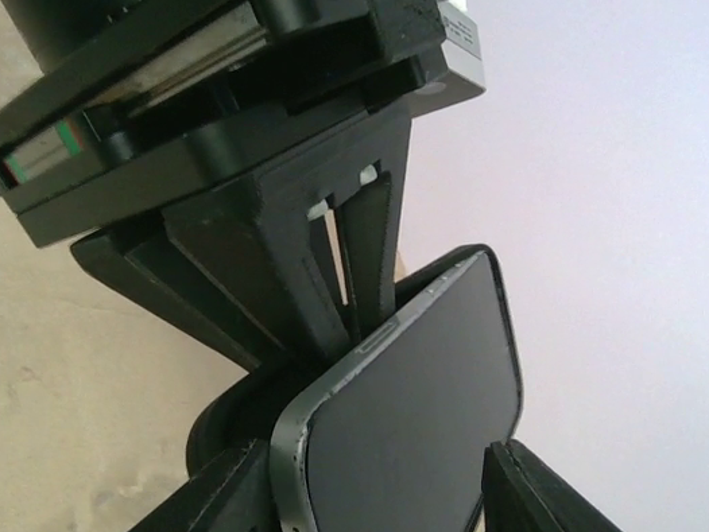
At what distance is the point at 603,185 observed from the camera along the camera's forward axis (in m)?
0.50

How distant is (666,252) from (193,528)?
50.6cm

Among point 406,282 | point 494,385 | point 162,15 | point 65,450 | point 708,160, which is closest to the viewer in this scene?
point 162,15

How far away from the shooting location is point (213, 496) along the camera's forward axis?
0.227ft

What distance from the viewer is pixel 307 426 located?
0.293ft

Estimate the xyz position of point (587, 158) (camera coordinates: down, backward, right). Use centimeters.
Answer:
(-10.4, -50.6, 22.6)

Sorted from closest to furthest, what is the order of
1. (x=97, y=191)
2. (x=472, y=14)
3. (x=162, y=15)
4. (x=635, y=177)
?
(x=162, y=15) → (x=97, y=191) → (x=635, y=177) → (x=472, y=14)

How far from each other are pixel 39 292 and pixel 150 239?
26.1 centimetres

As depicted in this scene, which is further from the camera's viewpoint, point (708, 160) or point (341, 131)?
point (708, 160)

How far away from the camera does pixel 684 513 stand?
0.47 metres

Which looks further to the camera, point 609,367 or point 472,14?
point 472,14

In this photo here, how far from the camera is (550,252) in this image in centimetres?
53.2

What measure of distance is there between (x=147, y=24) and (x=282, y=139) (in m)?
0.03

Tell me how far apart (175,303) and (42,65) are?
0.05m

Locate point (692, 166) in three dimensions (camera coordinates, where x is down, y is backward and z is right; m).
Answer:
(-0.087, -0.450, 0.295)

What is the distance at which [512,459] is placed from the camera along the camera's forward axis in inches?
3.13

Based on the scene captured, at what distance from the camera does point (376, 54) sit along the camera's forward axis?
8.3cm

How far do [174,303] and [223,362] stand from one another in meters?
0.30

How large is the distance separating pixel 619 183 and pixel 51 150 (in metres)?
0.50

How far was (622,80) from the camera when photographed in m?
0.48

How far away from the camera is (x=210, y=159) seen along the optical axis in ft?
0.27

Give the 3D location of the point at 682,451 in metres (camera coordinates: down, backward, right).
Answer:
(0.171, -0.464, 0.302)

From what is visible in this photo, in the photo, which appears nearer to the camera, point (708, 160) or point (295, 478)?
point (295, 478)
